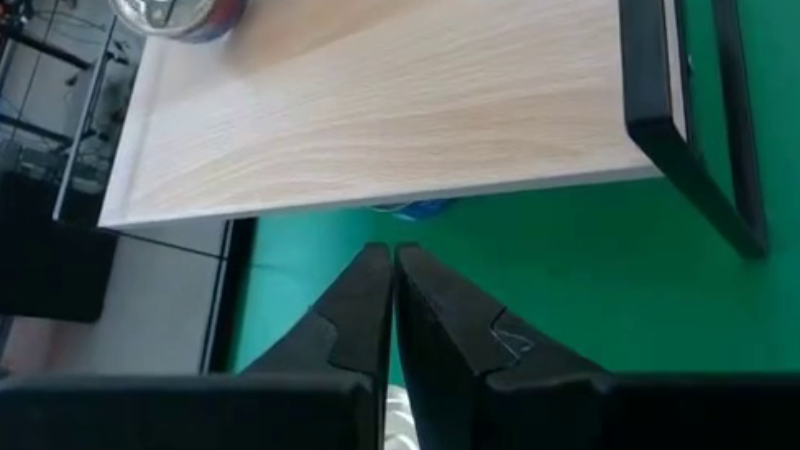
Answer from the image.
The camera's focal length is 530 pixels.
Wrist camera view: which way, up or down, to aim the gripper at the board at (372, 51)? up
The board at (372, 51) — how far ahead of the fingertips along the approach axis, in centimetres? approximately 16.4 cm
